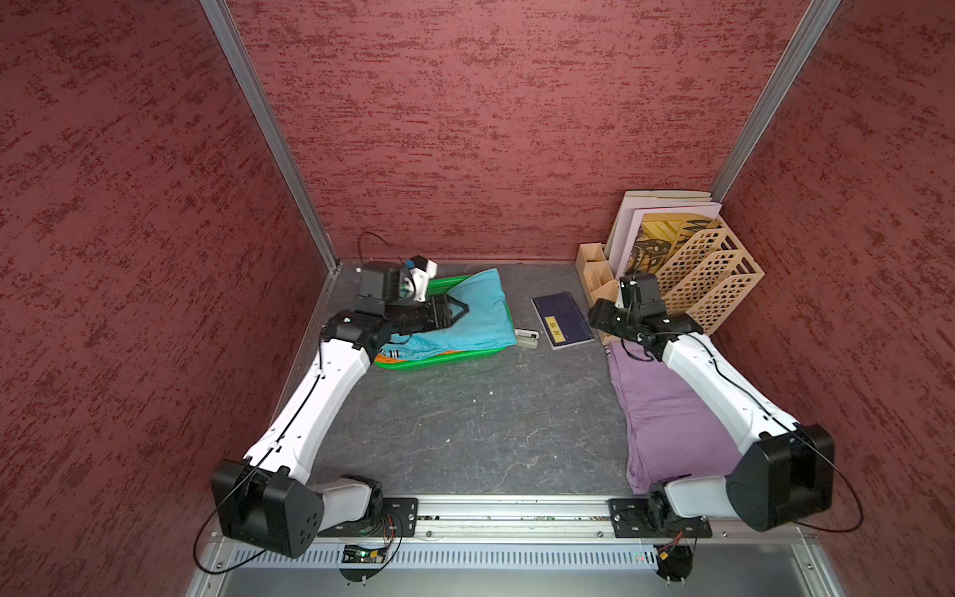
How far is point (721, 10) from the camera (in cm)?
72.3
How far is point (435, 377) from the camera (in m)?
0.96
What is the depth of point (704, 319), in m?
0.97
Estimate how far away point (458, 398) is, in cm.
92.7
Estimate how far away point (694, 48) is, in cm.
77.3
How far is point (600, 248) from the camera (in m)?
1.15
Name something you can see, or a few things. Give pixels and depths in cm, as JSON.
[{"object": "pale pink folder", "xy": [637, 204], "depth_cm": 99.4}]
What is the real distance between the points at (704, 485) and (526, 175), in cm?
80.8
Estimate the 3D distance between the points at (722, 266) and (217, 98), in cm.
122.6
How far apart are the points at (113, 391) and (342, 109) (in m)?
0.71
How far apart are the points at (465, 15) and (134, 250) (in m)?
0.73
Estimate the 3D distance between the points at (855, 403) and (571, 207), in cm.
76.6
